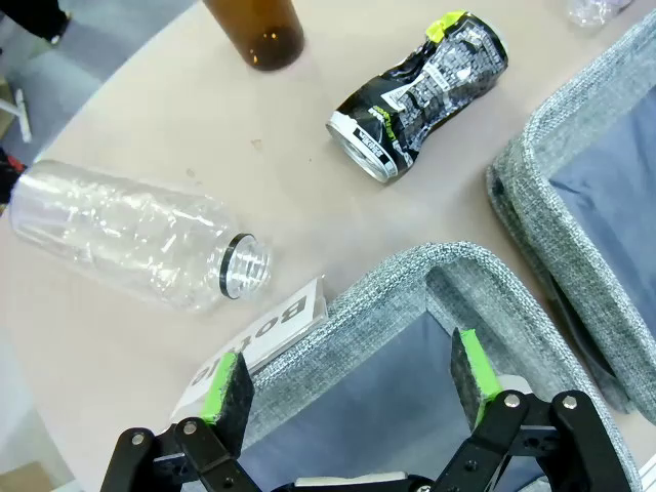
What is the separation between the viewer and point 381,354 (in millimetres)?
239

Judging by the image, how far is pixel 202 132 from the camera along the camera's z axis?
0.282 meters

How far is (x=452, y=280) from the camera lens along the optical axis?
19.3 centimetres

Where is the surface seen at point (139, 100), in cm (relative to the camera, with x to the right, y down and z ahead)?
(-17.8, -14.2, 29.9)

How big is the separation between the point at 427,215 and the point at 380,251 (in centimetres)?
4.0

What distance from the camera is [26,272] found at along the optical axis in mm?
309

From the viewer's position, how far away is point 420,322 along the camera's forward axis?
237 mm

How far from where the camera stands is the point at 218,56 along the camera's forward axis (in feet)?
0.947

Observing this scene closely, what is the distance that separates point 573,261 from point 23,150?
2.330 meters

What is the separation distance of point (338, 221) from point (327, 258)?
2.7 centimetres

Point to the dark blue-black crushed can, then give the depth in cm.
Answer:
[419,97], 21.0 cm

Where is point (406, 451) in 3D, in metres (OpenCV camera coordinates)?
(0.054, 0.138, 0.229)

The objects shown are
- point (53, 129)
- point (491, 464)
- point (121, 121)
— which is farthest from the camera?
point (53, 129)

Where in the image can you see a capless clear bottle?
[138, 249]

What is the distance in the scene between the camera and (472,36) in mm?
200

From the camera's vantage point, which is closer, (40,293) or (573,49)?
(573,49)

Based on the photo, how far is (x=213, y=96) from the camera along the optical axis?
11.17 inches

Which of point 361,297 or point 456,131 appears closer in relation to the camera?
point 361,297
